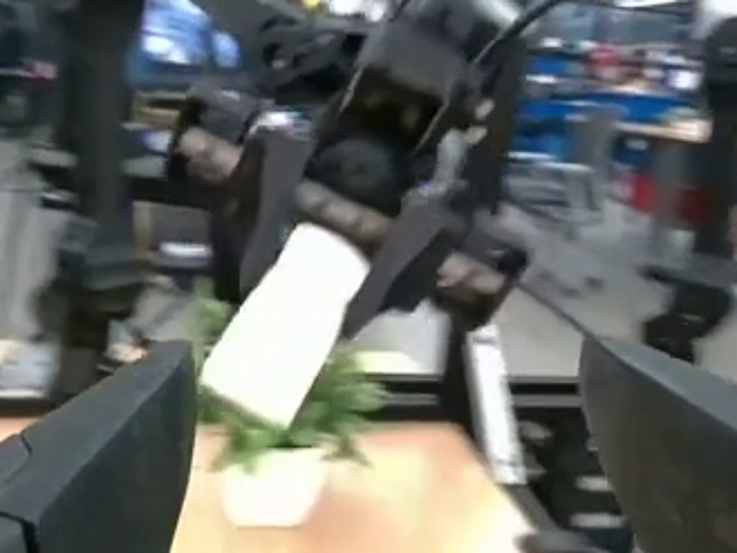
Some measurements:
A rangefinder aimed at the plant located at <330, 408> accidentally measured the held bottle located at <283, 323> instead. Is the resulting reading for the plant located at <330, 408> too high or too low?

too low

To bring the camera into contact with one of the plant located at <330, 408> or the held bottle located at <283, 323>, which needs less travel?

the held bottle

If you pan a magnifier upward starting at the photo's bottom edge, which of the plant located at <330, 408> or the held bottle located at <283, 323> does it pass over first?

the plant

